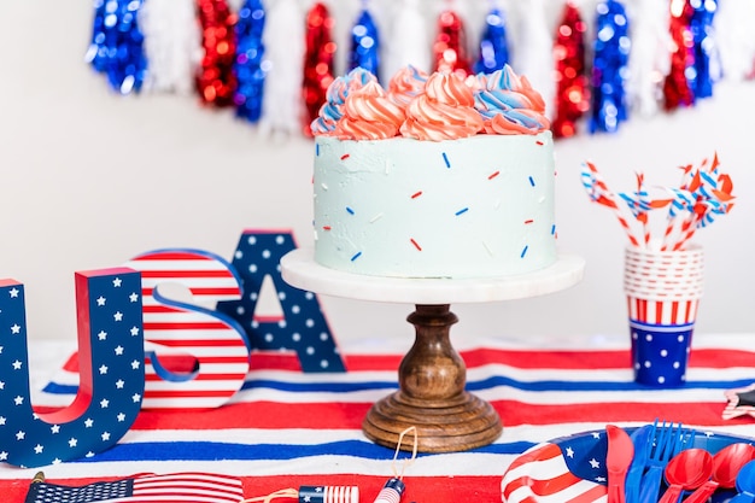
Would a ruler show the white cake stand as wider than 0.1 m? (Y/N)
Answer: Y
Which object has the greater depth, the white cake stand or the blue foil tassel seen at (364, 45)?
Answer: Comparing the white cake stand with the blue foil tassel seen at (364, 45), the object at greater depth is the blue foil tassel.
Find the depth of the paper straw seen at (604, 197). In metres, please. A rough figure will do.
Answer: Along the camera's viewing axis, the paper straw seen at (604, 197) is 1.4 m out.
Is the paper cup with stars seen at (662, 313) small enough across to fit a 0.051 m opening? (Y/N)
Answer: N
